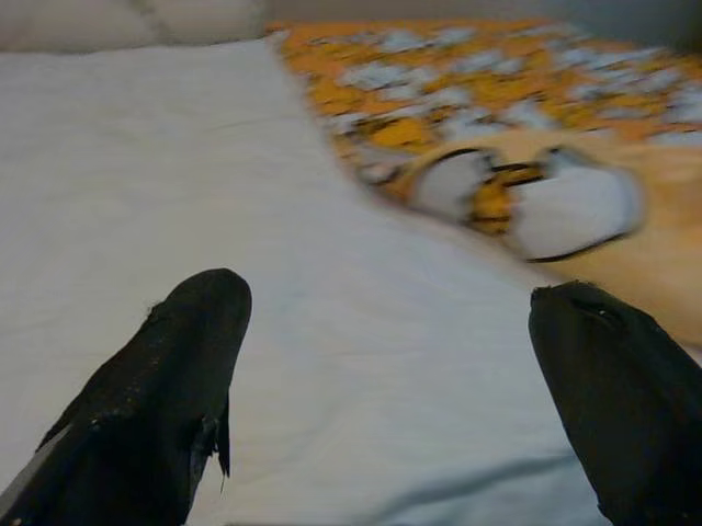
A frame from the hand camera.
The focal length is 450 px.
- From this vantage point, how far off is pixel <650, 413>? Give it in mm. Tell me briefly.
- It's roughly 65 millimetres from the lens.
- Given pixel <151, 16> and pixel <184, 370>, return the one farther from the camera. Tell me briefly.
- Pixel <151, 16>, it's more distant.
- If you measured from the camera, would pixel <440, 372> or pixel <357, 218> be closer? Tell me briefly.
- pixel <440, 372>
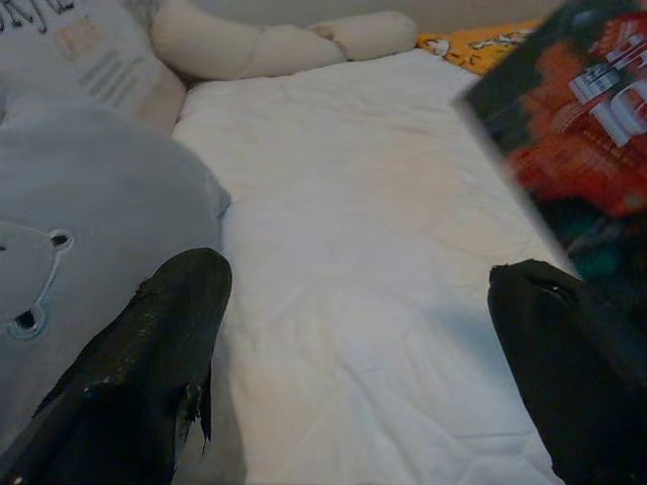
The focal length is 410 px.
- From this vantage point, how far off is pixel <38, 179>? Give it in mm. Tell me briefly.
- It's roughly 281 millimetres from the lens.
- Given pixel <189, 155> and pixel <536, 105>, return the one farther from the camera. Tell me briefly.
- Pixel <189, 155>, it's more distant.
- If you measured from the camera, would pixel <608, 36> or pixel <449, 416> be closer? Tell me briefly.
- pixel <608, 36>
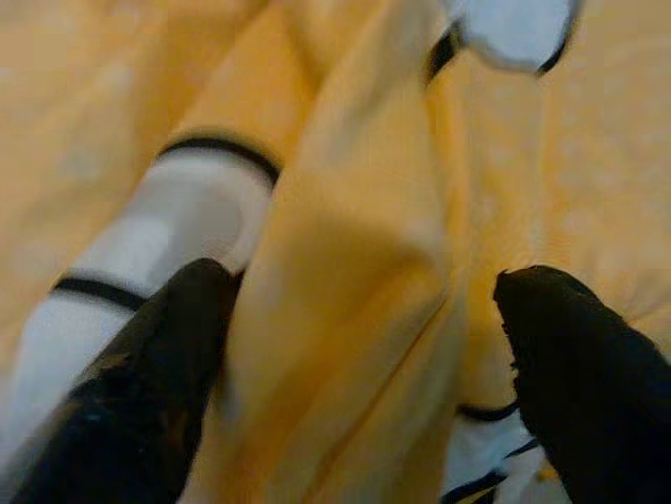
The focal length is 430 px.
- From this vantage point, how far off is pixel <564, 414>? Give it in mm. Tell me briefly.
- It's roughly 76 millimetres from the lens.
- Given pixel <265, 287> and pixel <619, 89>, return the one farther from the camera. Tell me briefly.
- Pixel <619, 89>, it's more distant.
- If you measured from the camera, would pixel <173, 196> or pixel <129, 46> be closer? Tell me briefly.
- pixel <173, 196>
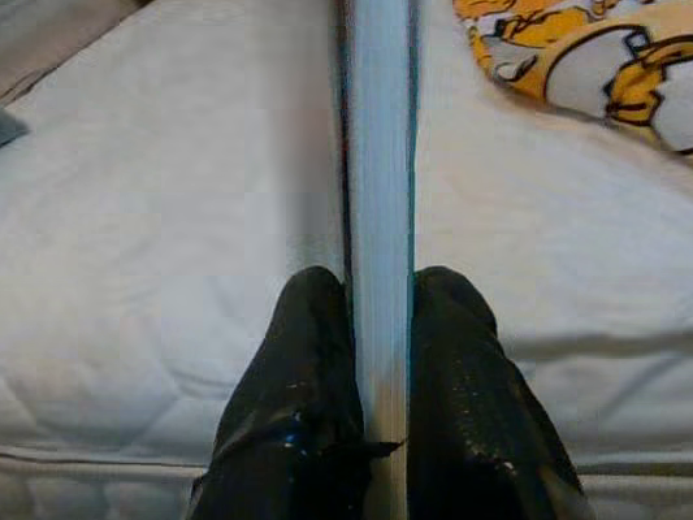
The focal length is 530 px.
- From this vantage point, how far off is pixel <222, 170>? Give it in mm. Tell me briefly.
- It's roughly 559 millimetres from the lens.
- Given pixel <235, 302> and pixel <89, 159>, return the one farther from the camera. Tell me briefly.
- Pixel <89, 159>, it's more distant.
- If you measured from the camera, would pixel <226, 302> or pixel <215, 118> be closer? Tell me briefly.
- pixel <226, 302>
